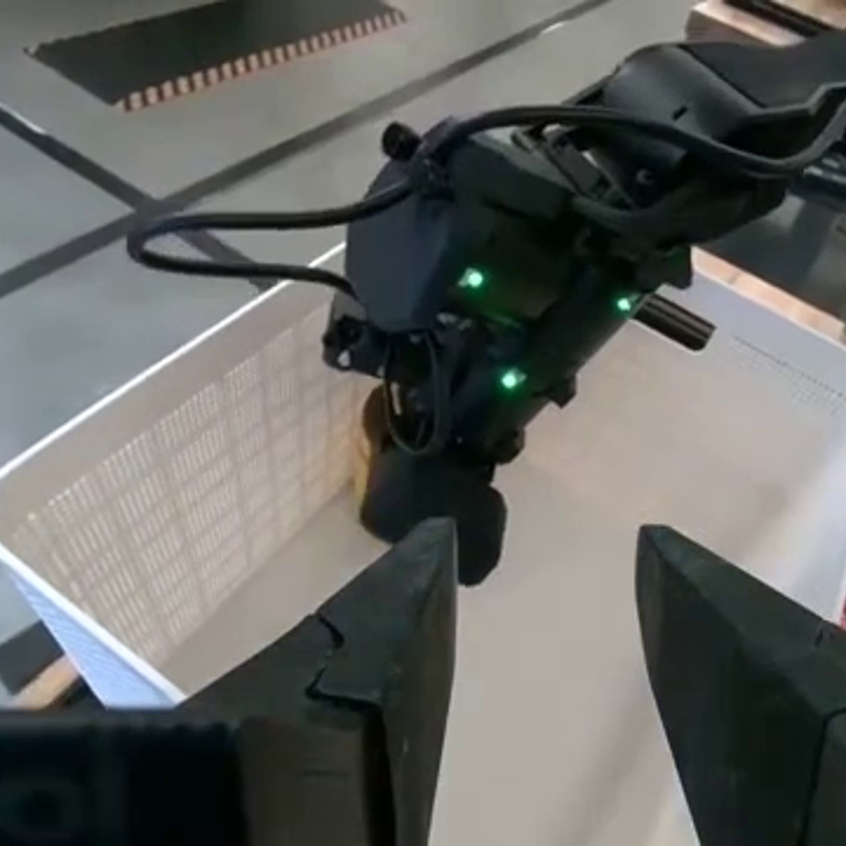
Give the distance from the end effector fingertips to the basket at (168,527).
Approximately 0.316 m
